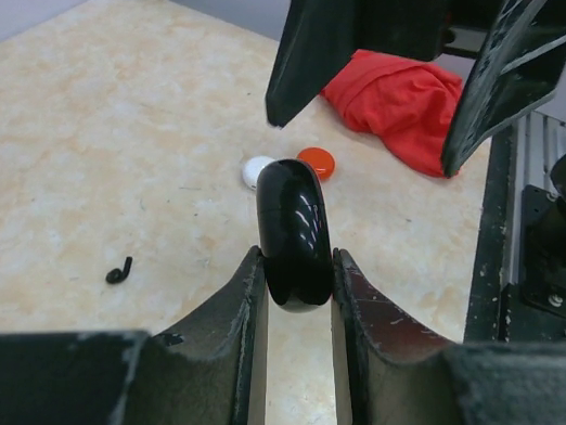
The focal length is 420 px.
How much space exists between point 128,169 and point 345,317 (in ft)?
1.440

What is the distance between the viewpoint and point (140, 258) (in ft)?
1.378

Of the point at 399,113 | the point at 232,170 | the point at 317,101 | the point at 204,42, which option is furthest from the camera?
the point at 204,42

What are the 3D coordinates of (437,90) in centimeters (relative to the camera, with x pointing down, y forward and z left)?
(-15.8, 53.5, -20.0)

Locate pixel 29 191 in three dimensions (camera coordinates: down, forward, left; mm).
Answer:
(-22, 452, 266)

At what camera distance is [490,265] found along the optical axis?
19.55 inches

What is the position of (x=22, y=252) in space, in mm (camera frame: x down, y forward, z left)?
(37, 407, 246)

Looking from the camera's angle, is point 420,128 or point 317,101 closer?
point 420,128

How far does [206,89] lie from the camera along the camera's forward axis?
0.610 m

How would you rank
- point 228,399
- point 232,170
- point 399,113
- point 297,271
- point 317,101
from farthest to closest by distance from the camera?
1. point 317,101
2. point 399,113
3. point 232,170
4. point 297,271
5. point 228,399

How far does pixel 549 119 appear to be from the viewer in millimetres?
691

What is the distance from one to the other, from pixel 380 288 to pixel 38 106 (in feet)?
1.538

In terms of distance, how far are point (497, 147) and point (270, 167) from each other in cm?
61.7

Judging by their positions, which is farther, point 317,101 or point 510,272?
point 317,101

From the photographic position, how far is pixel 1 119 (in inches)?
20.17

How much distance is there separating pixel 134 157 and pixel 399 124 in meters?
0.339

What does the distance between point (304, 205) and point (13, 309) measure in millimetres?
355

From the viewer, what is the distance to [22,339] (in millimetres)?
35

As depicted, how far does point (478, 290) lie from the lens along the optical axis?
0.473 m

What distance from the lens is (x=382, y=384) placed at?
6.0 cm

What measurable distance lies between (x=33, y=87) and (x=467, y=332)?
603mm

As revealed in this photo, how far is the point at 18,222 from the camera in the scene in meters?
0.426

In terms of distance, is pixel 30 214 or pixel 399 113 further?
pixel 399 113
